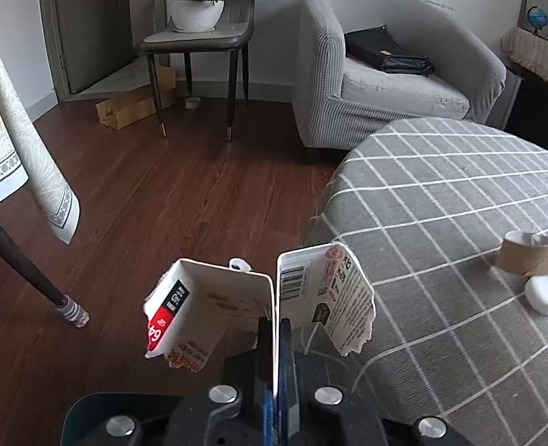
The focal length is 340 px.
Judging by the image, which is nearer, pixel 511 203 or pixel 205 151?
pixel 511 203

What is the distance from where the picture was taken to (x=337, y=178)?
259 millimetres

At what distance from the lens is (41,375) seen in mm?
577

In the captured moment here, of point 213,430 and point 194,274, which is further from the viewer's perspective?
point 194,274

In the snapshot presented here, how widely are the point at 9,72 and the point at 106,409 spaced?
196.4cm

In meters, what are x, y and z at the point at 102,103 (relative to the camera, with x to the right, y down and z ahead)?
(-0.857, -0.610, 1.458)

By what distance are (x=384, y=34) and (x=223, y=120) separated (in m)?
0.82

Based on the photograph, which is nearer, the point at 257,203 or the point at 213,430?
the point at 213,430

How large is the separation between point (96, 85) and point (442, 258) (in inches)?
95.81

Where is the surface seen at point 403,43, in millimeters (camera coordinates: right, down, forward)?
(553, -779, 1224)

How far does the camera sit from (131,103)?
1492 millimetres

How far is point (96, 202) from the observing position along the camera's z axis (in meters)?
1.04

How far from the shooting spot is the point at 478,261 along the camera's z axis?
19.8 cm

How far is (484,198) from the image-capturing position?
0.835ft

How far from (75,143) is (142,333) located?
1.12m

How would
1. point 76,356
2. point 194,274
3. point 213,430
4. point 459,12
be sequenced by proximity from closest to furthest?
point 213,430, point 194,274, point 76,356, point 459,12

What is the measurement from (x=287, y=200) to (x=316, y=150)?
0.35 metres

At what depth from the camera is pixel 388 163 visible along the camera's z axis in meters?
0.28

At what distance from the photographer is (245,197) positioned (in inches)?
42.25

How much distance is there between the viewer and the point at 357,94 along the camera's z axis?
3.187 feet

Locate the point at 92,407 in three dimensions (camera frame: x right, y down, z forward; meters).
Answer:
(-0.229, 0.227, 0.330)

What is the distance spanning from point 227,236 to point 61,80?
5.899 ft

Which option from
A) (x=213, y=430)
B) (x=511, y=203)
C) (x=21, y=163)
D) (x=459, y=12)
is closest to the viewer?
(x=213, y=430)
